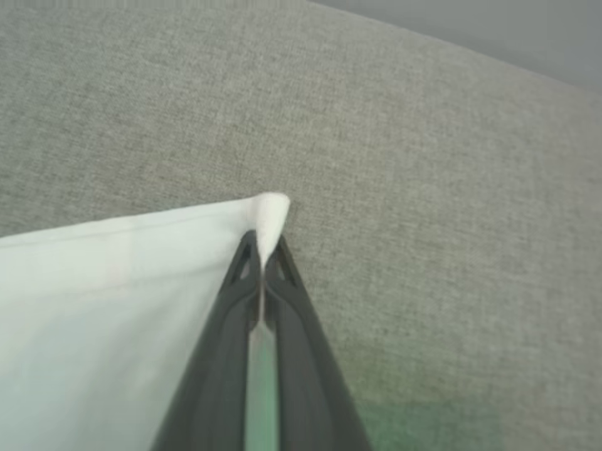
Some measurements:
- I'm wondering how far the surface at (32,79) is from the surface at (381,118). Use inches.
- About 4.8 inches
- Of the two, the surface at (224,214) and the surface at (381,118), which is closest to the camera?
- The surface at (224,214)
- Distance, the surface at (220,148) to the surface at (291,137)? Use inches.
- About 1.0 inches
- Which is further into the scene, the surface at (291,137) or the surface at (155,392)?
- The surface at (291,137)
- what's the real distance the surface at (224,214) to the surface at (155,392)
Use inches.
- About 2.1 inches
